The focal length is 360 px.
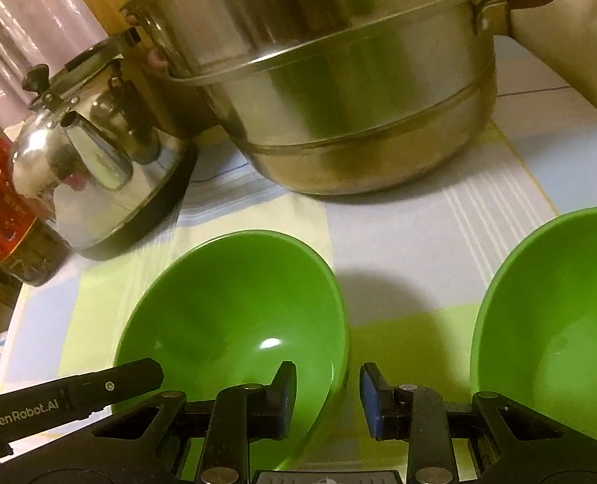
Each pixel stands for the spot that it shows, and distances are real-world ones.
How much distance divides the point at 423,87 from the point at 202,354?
232mm

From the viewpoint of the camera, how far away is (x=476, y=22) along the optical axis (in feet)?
0.62

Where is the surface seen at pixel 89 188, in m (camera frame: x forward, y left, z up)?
(0.359, 0.235, 0.065)

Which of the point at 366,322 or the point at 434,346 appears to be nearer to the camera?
the point at 434,346

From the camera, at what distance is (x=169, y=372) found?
0.22 metres

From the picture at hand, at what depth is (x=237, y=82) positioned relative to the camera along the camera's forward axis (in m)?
0.23

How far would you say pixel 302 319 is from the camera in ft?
0.70

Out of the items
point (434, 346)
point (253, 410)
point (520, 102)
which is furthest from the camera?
point (520, 102)

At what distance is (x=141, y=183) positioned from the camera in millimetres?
384

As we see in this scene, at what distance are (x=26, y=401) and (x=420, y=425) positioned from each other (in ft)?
0.48

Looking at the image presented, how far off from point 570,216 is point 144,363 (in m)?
0.24

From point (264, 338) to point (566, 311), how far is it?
0.19 metres

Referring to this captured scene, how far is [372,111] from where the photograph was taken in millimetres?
224

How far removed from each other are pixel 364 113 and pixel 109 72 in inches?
11.81

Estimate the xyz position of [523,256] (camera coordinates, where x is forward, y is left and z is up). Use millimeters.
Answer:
(138, -98, -4)

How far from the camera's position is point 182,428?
0.08 meters

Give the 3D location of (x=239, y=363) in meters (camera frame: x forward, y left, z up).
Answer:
(0.238, 0.041, -0.083)

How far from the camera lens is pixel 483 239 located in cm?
23.6

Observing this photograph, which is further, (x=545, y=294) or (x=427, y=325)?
(x=427, y=325)

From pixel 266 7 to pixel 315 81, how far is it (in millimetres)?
57

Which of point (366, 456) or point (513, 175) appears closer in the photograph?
point (366, 456)

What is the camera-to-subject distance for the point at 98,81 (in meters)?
0.33

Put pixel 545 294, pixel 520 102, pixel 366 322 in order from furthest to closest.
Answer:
pixel 520 102, pixel 366 322, pixel 545 294
